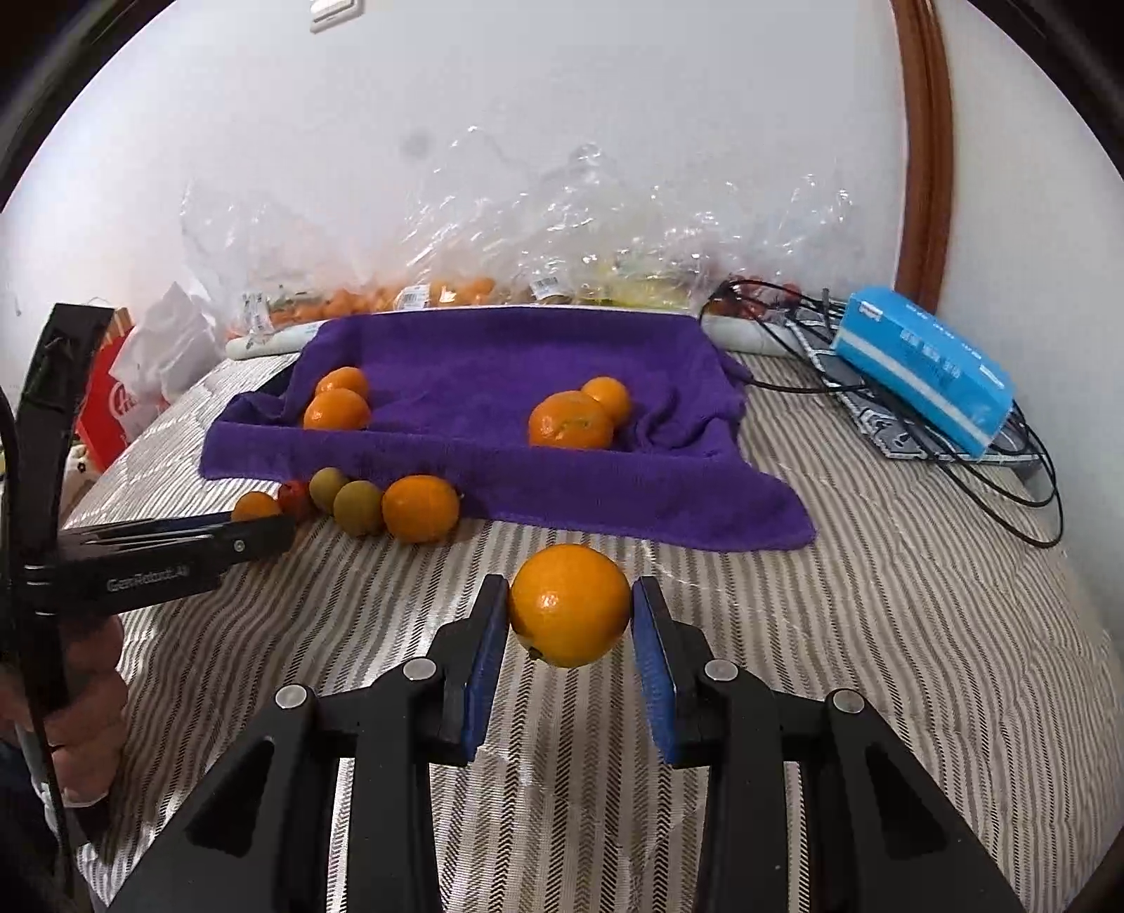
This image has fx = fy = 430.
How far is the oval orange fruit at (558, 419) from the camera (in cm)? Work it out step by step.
Real size ≈ 4.0 cm
Opposite edges: (529, 419), (610, 419)
Size in the image = 610 − 529 = 81 px
Depth = focal length × real size / size in the image = 430 × 4.0 / 81 = 21.2 cm
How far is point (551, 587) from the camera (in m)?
0.105
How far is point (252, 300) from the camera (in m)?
0.385
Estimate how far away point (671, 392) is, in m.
0.280
